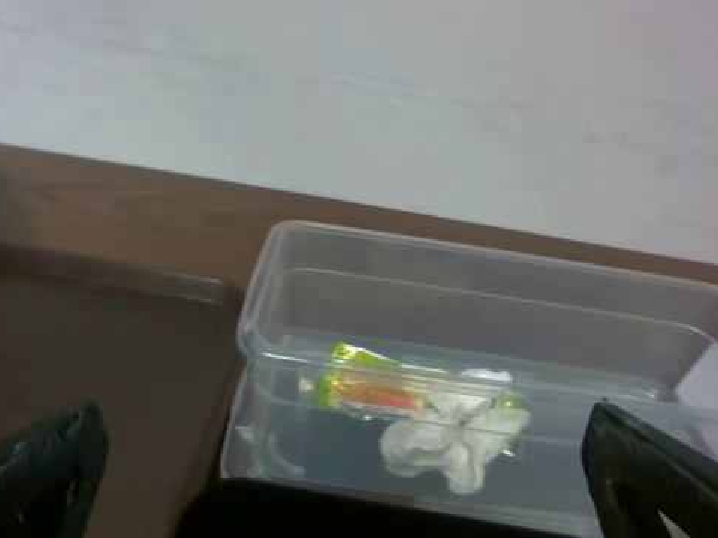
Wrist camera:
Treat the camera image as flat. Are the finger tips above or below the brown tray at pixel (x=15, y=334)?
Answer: below
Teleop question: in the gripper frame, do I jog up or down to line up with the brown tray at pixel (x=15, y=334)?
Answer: down
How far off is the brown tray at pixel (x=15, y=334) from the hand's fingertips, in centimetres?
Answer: roughly 32cm
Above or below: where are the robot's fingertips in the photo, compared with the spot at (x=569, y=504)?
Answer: above
